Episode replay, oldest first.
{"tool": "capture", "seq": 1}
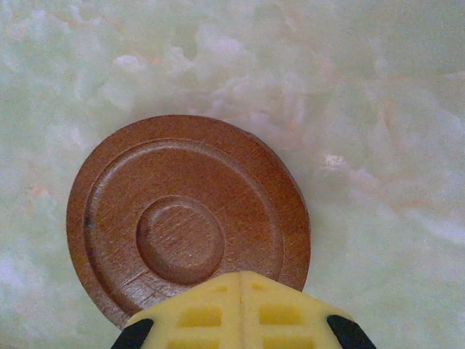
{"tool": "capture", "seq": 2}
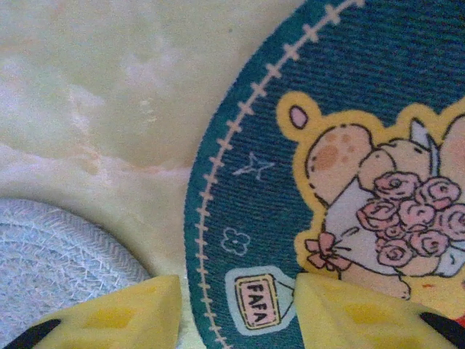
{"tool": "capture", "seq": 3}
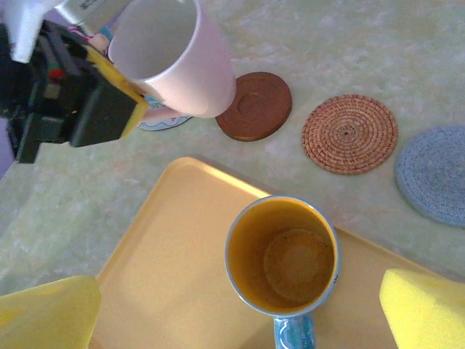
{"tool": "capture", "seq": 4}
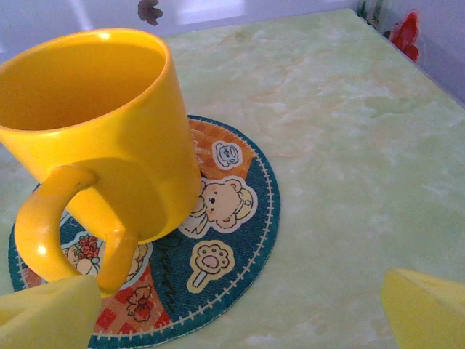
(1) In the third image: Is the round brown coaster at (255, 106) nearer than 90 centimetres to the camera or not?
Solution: yes
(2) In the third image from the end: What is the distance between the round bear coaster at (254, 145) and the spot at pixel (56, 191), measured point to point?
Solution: About 7.1 centimetres apart.
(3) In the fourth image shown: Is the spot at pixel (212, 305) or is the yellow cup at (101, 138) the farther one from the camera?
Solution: the spot at pixel (212, 305)
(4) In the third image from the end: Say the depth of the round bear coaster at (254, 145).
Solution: About 7.4 centimetres from the camera.
